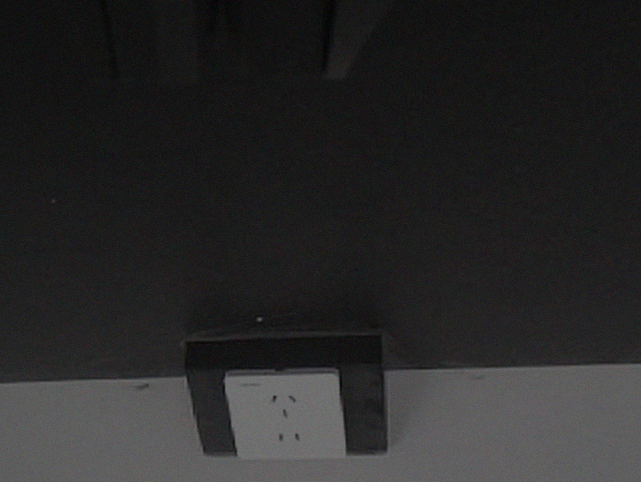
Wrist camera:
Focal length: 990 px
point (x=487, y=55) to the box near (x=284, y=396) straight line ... 38.1 centimeters
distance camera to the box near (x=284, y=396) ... 74.9 centimeters
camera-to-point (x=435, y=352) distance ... 78.5 centimeters
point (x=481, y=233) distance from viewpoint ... 59.6 centimeters
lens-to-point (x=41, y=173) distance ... 51.8 centimeters
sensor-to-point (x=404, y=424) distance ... 80.6 centimeters
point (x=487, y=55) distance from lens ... 43.8 centimeters
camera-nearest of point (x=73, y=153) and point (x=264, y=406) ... point (x=73, y=153)
